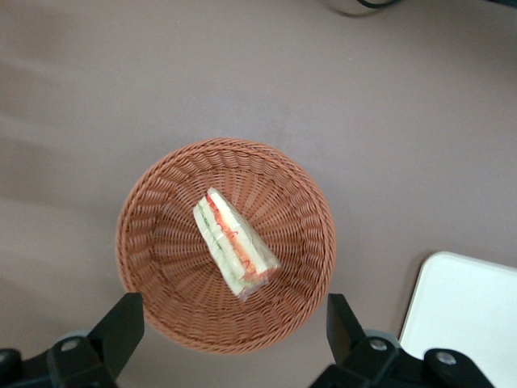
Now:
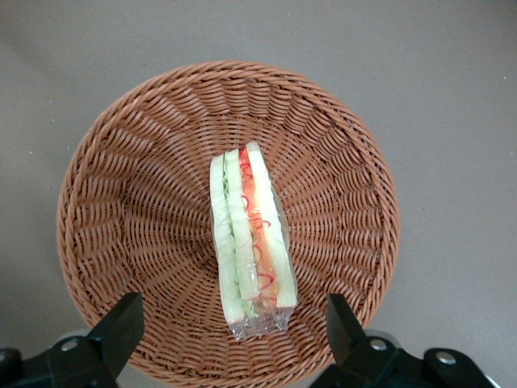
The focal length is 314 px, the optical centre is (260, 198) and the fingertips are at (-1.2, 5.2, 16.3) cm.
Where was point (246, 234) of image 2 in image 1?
[227, 244]
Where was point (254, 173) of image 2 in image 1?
[218, 207]
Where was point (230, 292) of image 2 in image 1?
[230, 279]
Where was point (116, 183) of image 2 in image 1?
[149, 222]
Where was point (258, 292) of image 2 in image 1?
[244, 271]
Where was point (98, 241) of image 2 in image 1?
[141, 262]
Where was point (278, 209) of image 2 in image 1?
[239, 222]
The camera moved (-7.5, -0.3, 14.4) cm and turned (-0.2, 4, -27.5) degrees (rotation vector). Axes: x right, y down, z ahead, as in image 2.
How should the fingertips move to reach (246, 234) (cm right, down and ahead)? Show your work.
Same point in image 1: (227, 244)
Lens distortion: small
With the camera's turn undone = (227, 244) rotated by (0.2, -4, 27.5) degrees = (188, 218)
Shift in x = 188 - 246 = -58 px
Pixels from centre = 188 - 260 = -72 px
Depth = (focal length · move right - pixels from centre · move ahead) / shift = (314 · (-7.5) - (-72) · 14.4) / (-58) = (-2355 - (-1036.8)) / (-58) = -1318.2 / (-58) = 22.7 cm
Right of the camera = (x - centre x) · depth / focal length = (246 - 260) · 22.7 / 314 = -1.0 cm
Down from the camera = (y - centre y) · depth / focal length = (234 - 198) · 22.7 / 314 = 2.6 cm
Offset = (right, down, depth) - fingertips = (-1.0, 2.6, 22.7) - (-1.2, 5.2, 16.3) = (0.2, -2.6, 6.4) cm
Would the fingertips close on that exact spot? no
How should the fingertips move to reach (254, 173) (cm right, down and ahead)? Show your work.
Same point in image 1: (218, 207)
Lens distortion: small
With the camera's turn undone = (218, 207) rotated by (0.2, -4, 27.5) degrees = (197, 180)
Shift in x = 197 - 254 = -57 px
Pixels from centre = 197 - 260 = -63 px
Depth = (focal length · move right - pixels from centre · move ahead) / shift = (314 · (-7.5) - (-63) · 14.4) / (-57) = (-2355 - (-907.2)) / (-57) = -1447.8 / (-57) = 25.4 cm
Right of the camera = (x - centre x) · depth / focal length = (254 - 260) · 25.4 / 314 = -0.5 cm
Down from the camera = (y - centre y) · depth / focal length = (173 - 198) · 25.4 / 314 = -2.0 cm
Offset = (right, down, depth) - fingertips = (-0.5, -2.0, 25.4) - (-1.2, 5.2, 16.3) = (0.7, -7.2, 9.1) cm
Would the fingertips close on that exact spot? no
